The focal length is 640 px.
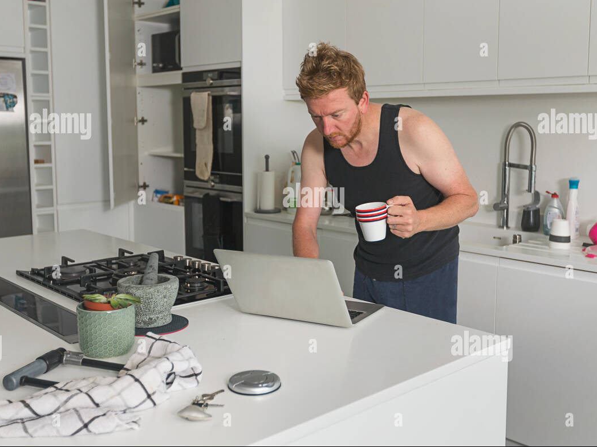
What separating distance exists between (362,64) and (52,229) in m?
2.61

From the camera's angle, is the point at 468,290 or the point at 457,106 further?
the point at 457,106

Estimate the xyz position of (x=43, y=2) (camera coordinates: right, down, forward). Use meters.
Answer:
(-1.74, -1.51, 4.44)

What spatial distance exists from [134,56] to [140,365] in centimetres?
374

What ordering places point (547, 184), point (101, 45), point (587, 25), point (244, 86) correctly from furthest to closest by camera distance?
point (101, 45), point (244, 86), point (547, 184), point (587, 25)

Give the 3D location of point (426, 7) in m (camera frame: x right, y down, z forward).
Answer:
(0.62, -1.04, 3.09)

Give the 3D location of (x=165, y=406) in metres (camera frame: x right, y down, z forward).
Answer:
(-0.23, 0.31, 1.10)

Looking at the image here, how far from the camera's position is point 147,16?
4486 millimetres

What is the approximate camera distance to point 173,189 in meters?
5.01

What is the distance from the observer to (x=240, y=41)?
12.2 feet

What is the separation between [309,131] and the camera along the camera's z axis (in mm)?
4091

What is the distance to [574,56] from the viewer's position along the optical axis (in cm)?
258

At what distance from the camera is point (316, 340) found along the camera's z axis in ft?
4.74

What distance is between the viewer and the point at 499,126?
3191 millimetres

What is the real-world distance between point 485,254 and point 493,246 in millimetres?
208

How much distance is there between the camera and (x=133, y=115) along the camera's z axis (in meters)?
4.59

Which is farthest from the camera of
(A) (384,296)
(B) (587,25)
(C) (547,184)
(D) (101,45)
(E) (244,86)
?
(D) (101,45)

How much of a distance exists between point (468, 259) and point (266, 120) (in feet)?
5.43

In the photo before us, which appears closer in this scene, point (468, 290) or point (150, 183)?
point (468, 290)

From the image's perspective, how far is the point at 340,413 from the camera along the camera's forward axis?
1.07m

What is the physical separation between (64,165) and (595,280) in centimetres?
370

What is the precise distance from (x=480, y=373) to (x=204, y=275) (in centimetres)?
98

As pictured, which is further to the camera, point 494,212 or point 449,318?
point 494,212
